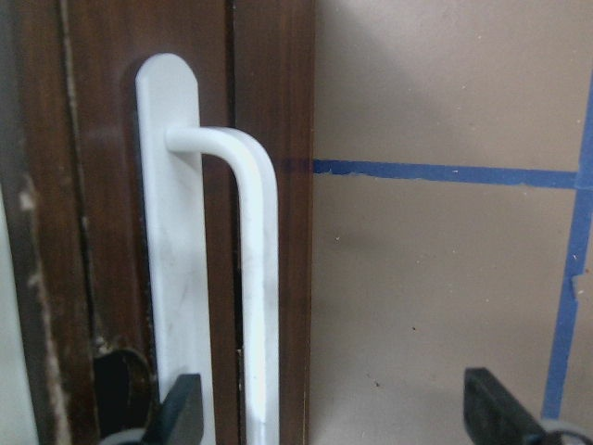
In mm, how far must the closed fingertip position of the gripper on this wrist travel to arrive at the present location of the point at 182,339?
57

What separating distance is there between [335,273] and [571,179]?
151 millimetres

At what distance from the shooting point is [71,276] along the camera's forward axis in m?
0.105

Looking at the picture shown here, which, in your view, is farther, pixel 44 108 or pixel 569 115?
pixel 569 115

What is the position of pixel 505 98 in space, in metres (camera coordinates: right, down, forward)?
(0.117, -0.071, 0.242)

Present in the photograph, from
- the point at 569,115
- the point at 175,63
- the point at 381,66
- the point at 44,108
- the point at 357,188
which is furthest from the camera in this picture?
the point at 357,188

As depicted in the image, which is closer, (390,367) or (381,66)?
(381,66)

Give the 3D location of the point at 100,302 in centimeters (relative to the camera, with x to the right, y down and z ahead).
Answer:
(-5.2, 2.1, 11.4)

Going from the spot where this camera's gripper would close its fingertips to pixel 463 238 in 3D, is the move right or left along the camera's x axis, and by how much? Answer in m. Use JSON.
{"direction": "right", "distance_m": 0.090}

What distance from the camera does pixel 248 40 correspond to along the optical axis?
0.599 ft

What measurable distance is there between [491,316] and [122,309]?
0.744 feet

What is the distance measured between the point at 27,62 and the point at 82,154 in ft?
0.075

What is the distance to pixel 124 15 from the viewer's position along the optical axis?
0.375 ft

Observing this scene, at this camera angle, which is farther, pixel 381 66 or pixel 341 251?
pixel 341 251

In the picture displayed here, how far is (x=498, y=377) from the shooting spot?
0.900ft

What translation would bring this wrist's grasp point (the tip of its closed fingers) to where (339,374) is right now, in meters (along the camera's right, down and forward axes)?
(0.018, 0.051, 0.152)

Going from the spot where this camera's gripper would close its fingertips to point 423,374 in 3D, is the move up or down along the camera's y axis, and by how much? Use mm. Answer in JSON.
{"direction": "down", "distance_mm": 43}

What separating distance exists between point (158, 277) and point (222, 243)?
41 mm

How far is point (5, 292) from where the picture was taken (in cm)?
9.6

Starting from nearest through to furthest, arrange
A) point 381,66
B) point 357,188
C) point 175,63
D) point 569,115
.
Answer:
1. point 175,63
2. point 569,115
3. point 381,66
4. point 357,188

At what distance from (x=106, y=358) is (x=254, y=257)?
4.9 cm

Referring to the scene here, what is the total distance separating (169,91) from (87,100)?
0.093 ft

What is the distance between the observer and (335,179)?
0.284m

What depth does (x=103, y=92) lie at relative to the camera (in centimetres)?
10.9

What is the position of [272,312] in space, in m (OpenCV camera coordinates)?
(-0.008, 0.028, 0.136)

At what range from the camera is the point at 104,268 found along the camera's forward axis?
115 mm

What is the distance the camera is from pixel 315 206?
0.961 ft
